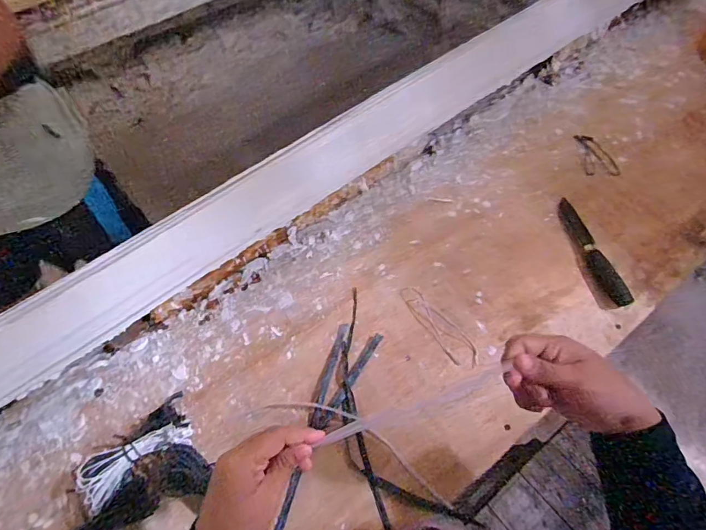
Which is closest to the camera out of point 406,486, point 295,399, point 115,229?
point 406,486

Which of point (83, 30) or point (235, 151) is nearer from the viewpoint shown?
point (83, 30)

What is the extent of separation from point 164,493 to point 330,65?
2.124 metres

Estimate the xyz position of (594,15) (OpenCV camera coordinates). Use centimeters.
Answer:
(49.4, -51.0, 90.8)

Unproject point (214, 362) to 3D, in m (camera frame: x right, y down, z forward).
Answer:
(-0.199, 0.141, 0.614)

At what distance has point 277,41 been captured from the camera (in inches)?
85.40

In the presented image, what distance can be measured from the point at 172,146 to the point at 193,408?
183.9 centimetres

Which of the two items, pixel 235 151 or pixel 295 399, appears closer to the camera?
pixel 295 399

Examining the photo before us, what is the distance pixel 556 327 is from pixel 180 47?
6.946 feet

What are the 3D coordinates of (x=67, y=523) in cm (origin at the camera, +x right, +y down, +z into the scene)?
(-34.7, 31.5, 51.4)

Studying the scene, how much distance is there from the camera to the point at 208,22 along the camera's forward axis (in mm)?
2057

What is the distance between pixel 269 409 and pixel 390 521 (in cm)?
20.5

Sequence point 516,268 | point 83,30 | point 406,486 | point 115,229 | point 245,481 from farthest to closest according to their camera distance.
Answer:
1. point 83,30
2. point 115,229
3. point 516,268
4. point 406,486
5. point 245,481

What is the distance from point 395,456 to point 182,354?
0.332 metres

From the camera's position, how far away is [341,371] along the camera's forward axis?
1.973 ft

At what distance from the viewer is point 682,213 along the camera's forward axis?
71.3 centimetres

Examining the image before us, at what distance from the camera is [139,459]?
1.716 feet

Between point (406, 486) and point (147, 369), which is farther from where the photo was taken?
point (147, 369)

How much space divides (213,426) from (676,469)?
19.87 inches

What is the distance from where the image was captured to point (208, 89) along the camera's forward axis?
213.7 centimetres

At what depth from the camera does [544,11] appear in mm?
884

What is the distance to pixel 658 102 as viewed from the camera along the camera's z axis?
0.828 m

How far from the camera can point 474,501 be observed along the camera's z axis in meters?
0.512
